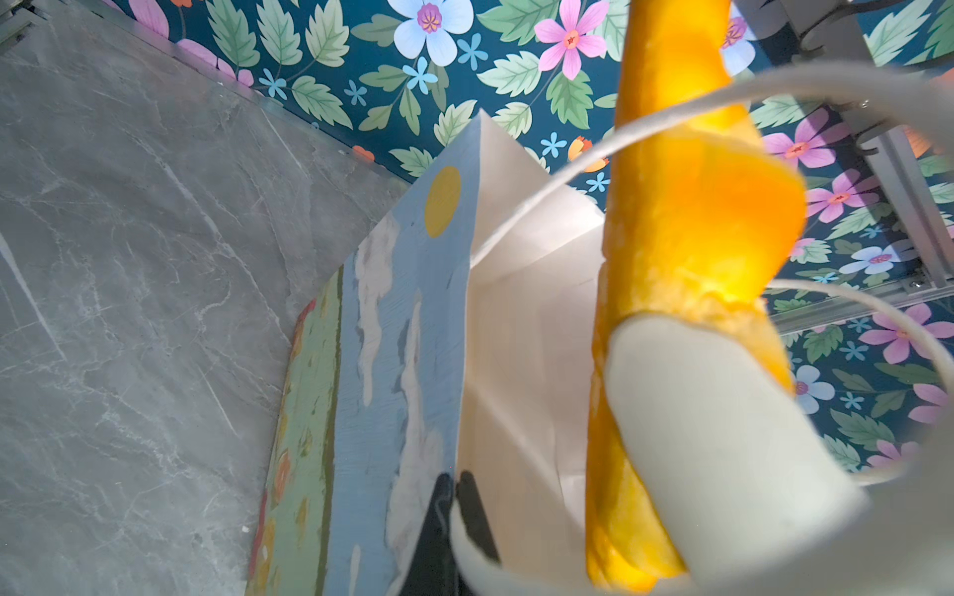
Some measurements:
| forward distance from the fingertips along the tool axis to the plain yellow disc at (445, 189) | 3 in |
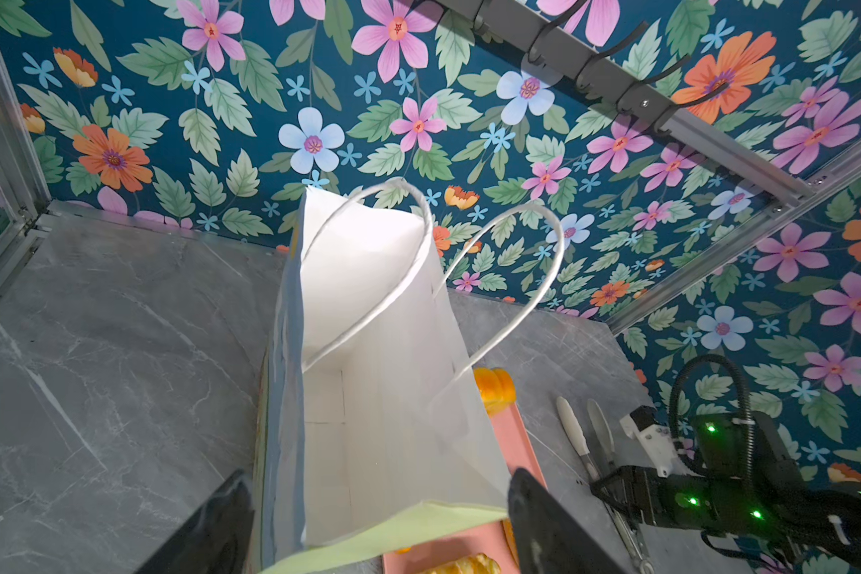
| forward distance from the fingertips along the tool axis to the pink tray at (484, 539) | 7 in |
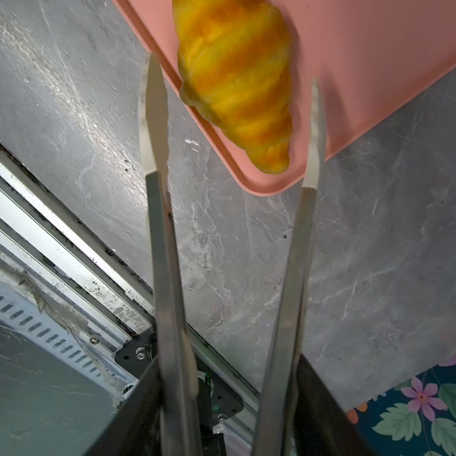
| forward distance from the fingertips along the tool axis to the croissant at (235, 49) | 5 in |
